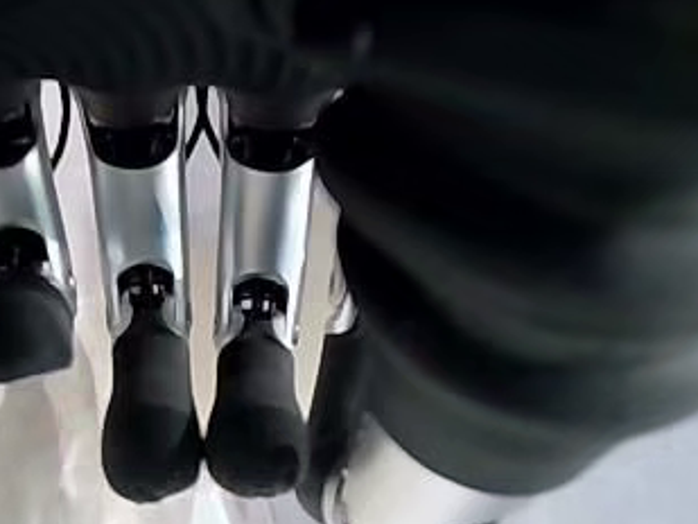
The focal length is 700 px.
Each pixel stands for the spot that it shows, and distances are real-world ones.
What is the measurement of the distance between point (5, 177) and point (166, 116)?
0.029 meters

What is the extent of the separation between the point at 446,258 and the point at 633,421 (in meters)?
0.025

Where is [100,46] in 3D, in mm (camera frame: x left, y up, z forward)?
(27, 23, 78)

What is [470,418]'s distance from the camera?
0.240 feet

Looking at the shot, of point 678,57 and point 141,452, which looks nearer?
point 678,57

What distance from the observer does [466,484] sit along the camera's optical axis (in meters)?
0.084

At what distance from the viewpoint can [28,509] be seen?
0.126 metres

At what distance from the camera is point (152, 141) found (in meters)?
0.128

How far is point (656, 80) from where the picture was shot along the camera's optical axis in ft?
0.175

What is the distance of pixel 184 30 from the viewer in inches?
2.99

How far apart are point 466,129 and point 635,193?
0.043ft

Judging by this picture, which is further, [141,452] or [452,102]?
[141,452]

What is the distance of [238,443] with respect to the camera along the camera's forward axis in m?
0.111

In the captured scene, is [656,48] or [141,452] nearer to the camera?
[656,48]

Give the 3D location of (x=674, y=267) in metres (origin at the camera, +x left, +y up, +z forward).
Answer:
(-0.024, -0.001, 0.059)

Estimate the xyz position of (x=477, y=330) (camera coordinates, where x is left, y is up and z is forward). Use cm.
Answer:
(-1.1, -0.6, 6.7)

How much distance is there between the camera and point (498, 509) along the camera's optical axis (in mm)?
89

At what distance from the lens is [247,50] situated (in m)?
0.078

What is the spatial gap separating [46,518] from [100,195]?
0.221 feet

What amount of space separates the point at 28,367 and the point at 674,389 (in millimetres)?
92
